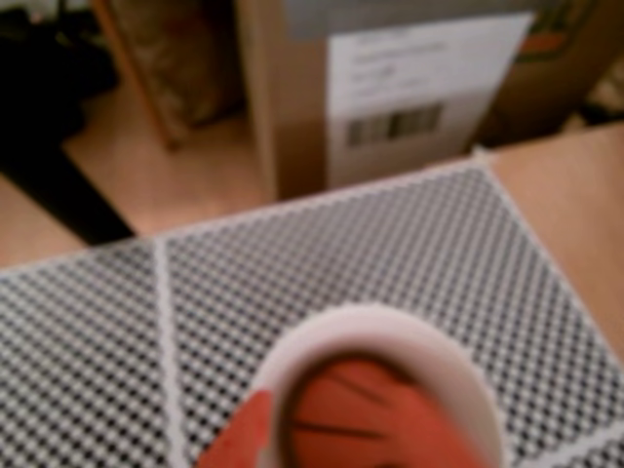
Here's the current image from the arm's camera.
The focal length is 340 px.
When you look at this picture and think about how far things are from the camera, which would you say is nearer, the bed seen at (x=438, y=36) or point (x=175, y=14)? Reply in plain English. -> The camera can't see the bed from here.
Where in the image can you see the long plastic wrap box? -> This photo doesn't show any long plastic wrap box.
